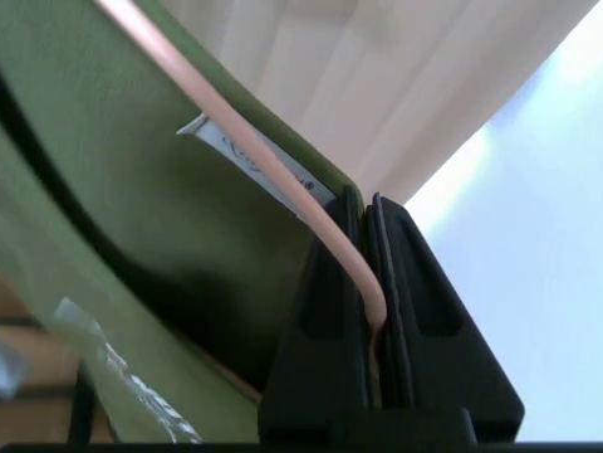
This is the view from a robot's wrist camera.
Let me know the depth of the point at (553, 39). 742 mm
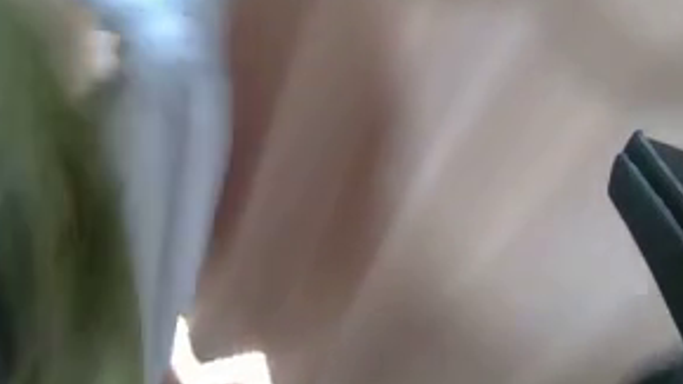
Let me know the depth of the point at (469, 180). 827 mm
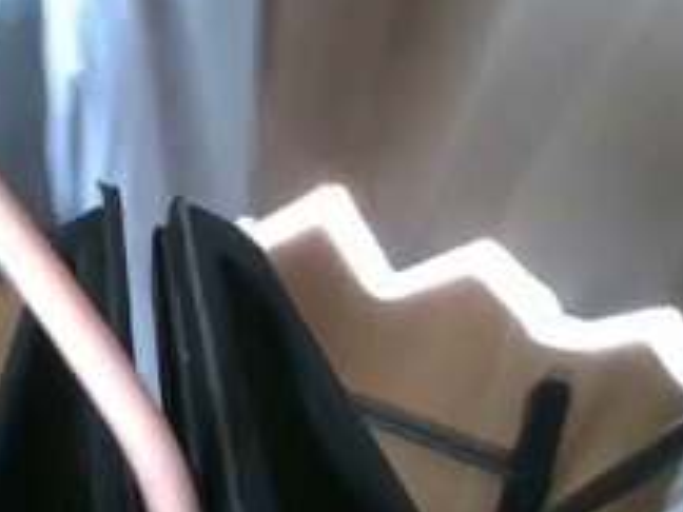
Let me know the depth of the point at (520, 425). 1189 mm
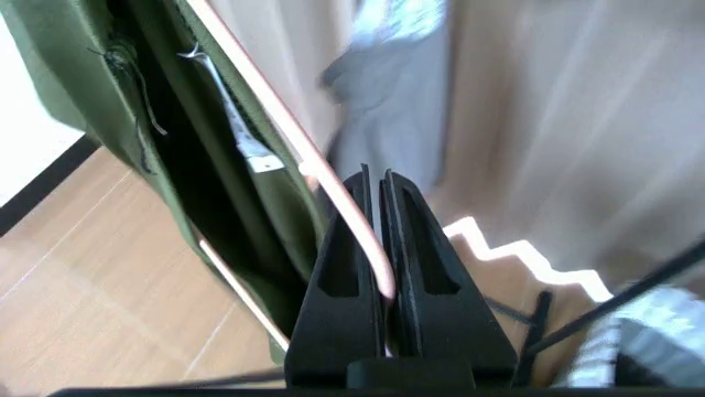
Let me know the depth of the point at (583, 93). 638 mm
